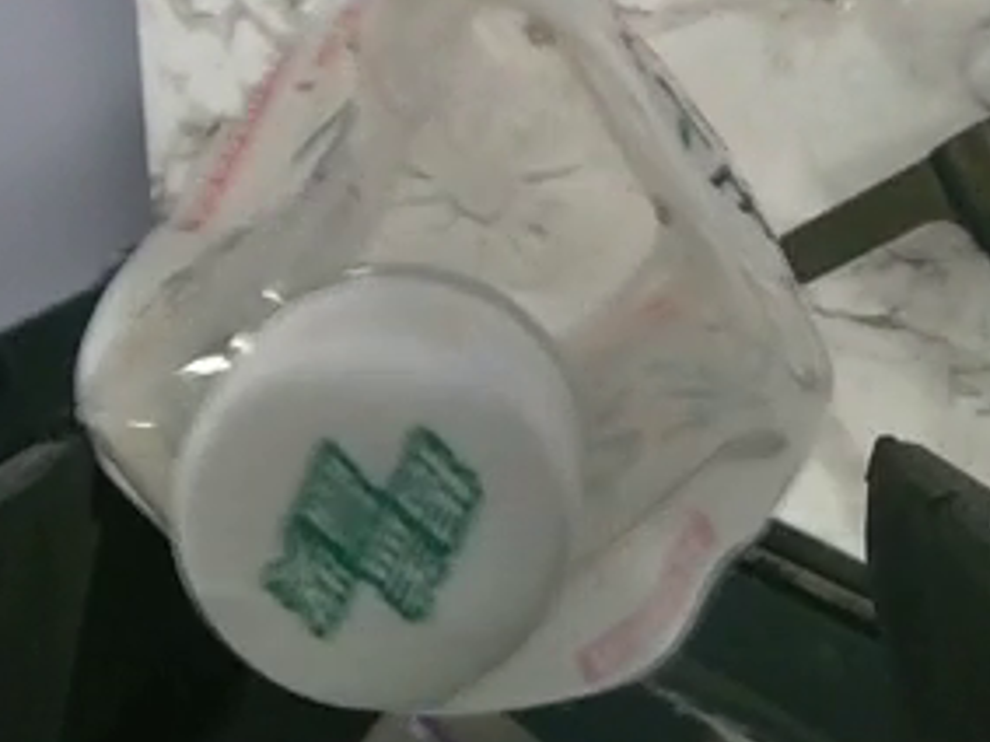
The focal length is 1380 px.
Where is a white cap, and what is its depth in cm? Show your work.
Position in the image: (376, 498)
Endpoints: (249, 663), (525, 319)
Size in the image = sqrt((525 - 249)**2 + (663 - 319)**2) = 441 px
Physical size ~ 3.2 cm
Distance = focal length * physical size / size in the image = 1380 * 3.2 / 441 = 10.0 cm
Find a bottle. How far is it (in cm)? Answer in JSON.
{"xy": [453, 376], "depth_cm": 9.6}
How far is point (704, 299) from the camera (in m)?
0.141
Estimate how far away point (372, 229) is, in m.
0.133
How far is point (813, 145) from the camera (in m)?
0.407
